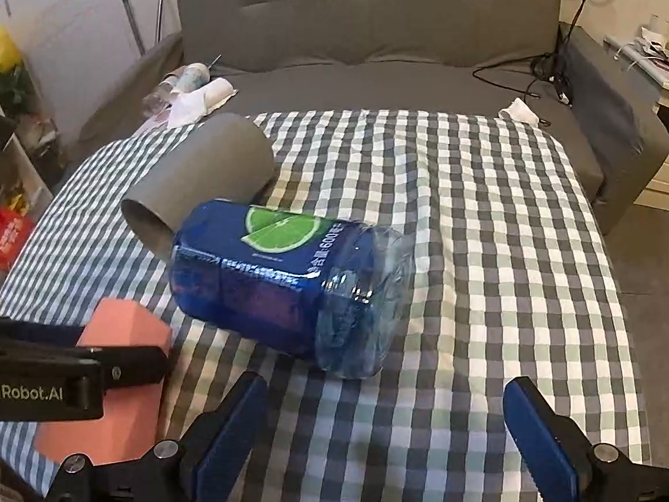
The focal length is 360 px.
(1) how wide the blue cup is?
Solution: 2.4 inches
(2) Roughly how far is the grey sofa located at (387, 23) from the blue cup located at (283, 282) in the actual scene?
Solution: 38.5 inches
(3) camera to the grey sofa distance pls
Solution: 31.3 inches
